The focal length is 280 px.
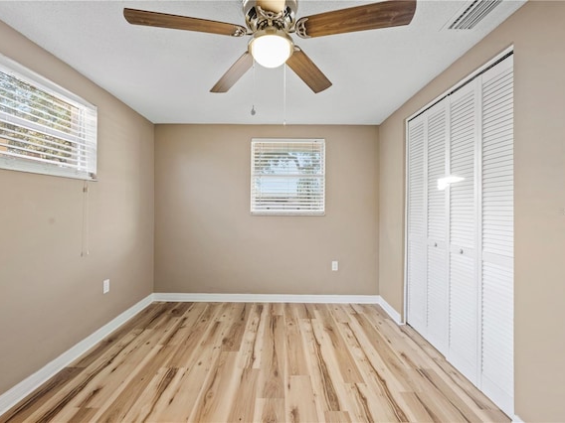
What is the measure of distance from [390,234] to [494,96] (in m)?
1.90

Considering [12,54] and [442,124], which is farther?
[442,124]

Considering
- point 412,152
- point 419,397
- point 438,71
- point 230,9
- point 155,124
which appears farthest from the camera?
point 155,124

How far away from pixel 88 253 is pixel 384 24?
280 cm

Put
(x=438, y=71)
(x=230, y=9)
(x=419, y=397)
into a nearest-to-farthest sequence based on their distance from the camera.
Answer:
(x=230, y=9)
(x=419, y=397)
(x=438, y=71)

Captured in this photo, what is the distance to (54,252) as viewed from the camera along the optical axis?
2076mm

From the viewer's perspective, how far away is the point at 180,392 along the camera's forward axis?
6.18 ft

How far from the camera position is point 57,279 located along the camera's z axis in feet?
6.91

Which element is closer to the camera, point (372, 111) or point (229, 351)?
point (229, 351)

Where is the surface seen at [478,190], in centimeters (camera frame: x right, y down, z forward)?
(136, -15, 195)

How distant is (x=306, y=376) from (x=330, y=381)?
18 centimetres

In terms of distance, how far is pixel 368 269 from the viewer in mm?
3761

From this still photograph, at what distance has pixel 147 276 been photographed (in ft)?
11.7

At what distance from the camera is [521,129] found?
160cm

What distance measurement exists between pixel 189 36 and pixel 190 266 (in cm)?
277

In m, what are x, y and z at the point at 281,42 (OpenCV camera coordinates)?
(-0.01, -0.77, 1.26)

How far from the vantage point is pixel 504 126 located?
1.75 metres

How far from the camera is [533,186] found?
5.03 ft

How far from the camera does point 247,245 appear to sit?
12.2 ft

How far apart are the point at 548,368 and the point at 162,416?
215cm

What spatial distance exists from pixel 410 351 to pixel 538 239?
1499 millimetres

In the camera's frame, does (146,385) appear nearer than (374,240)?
Yes

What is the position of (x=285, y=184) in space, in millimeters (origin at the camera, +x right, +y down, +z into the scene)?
(43, -370, 3760)
